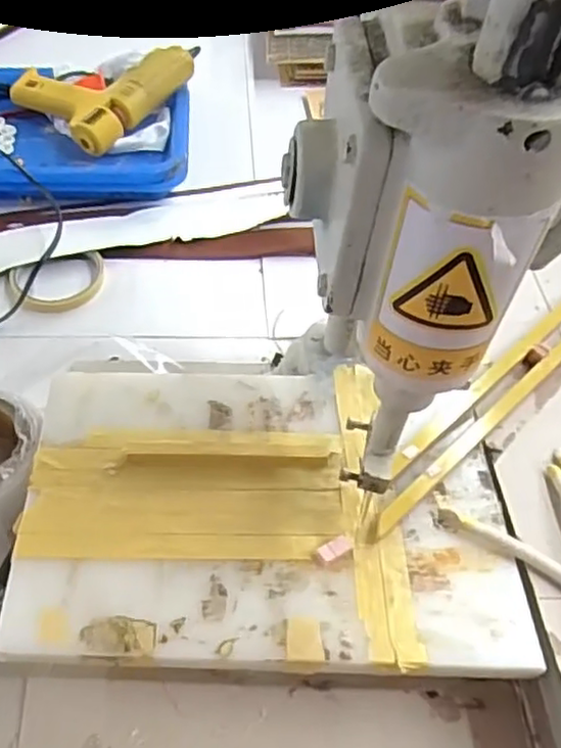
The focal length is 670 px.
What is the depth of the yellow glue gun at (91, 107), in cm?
76.0
